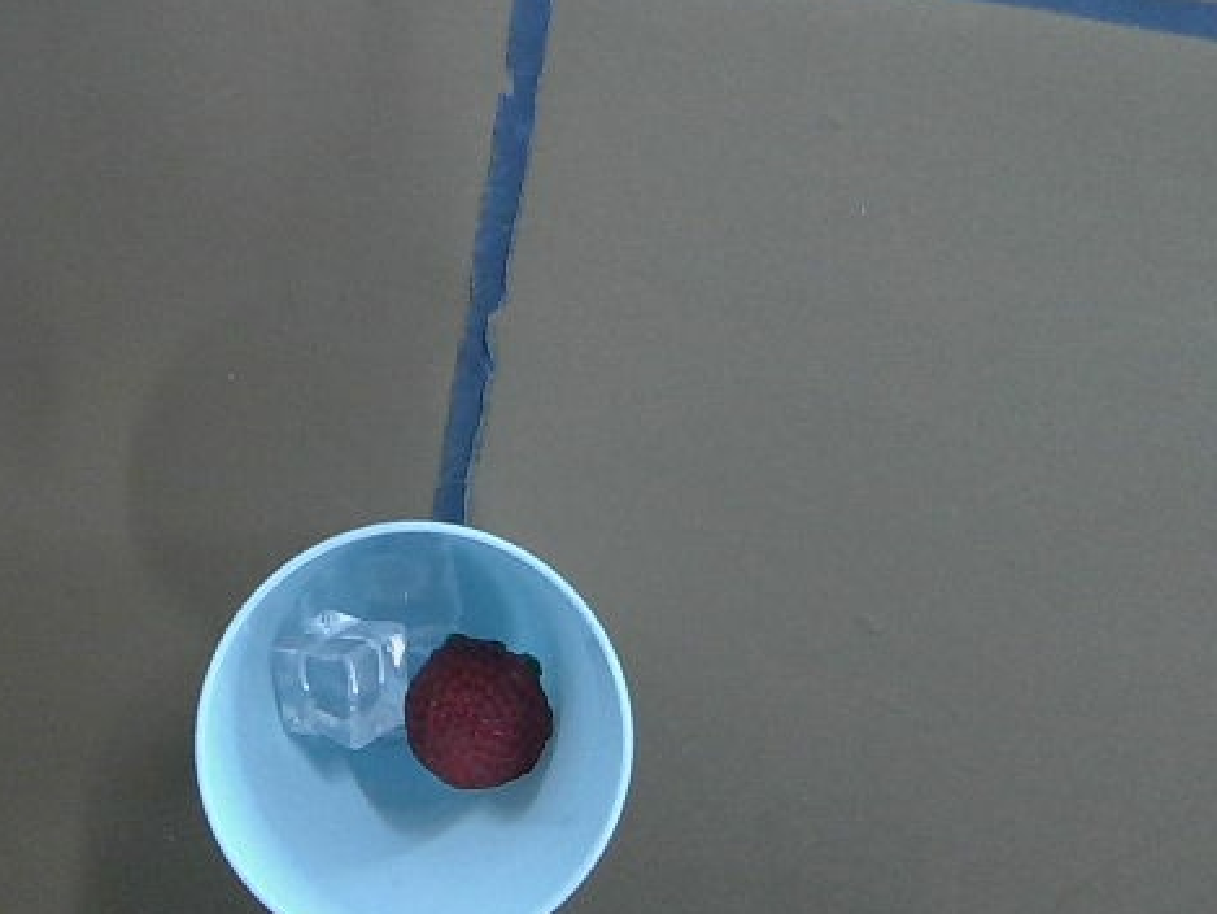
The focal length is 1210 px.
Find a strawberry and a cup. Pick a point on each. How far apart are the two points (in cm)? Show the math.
Strawberry: pixel (476, 707), depth ≈ 25.6 cm
Cup: pixel (390, 863), depth ≈ 24.1 cm
Gap in the image plane ≈ 3.2 cm
Depth gap = 25.6 - 24.1 = 1.5 cm
Total distance = √(gap in the image plane² + depth gap²) = √(3.2² + 1.5²) = 3.5 cm
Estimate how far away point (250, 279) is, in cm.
29.8
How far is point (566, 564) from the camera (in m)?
0.298
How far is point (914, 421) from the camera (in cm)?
30.2
